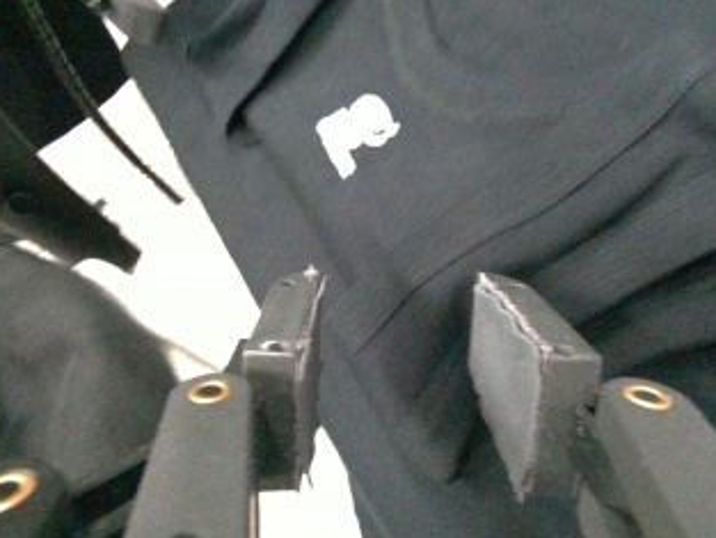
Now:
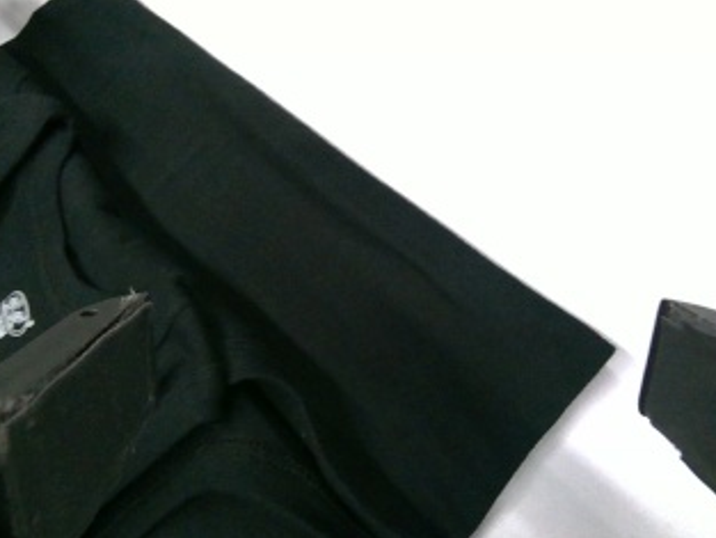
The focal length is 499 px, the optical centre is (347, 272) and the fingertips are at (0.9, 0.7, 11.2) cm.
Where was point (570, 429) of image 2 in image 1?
out of view
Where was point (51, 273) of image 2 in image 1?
[418, 69]
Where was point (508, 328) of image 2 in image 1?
out of view
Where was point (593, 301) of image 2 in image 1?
out of view
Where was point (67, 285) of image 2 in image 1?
[445, 80]
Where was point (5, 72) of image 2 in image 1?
out of view
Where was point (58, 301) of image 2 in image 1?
[434, 100]
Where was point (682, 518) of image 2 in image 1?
out of view
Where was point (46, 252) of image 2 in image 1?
[407, 49]
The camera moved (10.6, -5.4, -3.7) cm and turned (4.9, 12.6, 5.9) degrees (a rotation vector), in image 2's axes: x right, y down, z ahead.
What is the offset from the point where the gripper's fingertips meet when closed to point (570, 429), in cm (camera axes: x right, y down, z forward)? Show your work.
In image 1: out of view, so can't triangulate
Depth ~ 15.5 cm
Right of the camera = (x - centre x) * depth / focal length = (570 - 347) * 15.5 / 499 = 6.9 cm
Down from the camera = (y - centre y) * depth / focal length = (429 - 272) * 15.5 / 499 = 4.9 cm
From the fingertips = (right, down, depth) - fingertips = (6.9, 4.9, 15.5) - (0.9, 0.7, 11.2) = (6.0, 4.2, 4.3) cm
Would closing now pinch that exact spot? no
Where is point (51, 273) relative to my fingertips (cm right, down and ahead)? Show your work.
In image 1: (418, 69)
Lens distortion: small
Without the rotation = (418, 69) rotated by (-4.9, -12.6, -5.9) degrees = (289, 117)
Shift in x = 289 - 51 = 238 px
Pixels from centre = 289 - 347 = -58 px
Depth = (focal length * move right - pixels from centre * move ahead) / shift = (499 * 10.6 - (-58) * (-3.7)) / 238 = (5289.4 - 214.6) / 238 = 5074.8 / 238 = 21.3 cm
Right of the camera = (x - centre x) * depth / focal length = (51 - 347) * 21.3 / 499 = -12.6 cm
Down from the camera = (y - centre y) * depth / focal length = (273 - 272) * 21.3 / 499 = 0.0 cm
From the fingertips = (right, down, depth) - fingertips = (-12.6, 0.0, 21.3) - (0.9, 0.7, 11.2) = (-13.5, -0.7, 10.1) cm
Would closing now pinch that exact spot? no
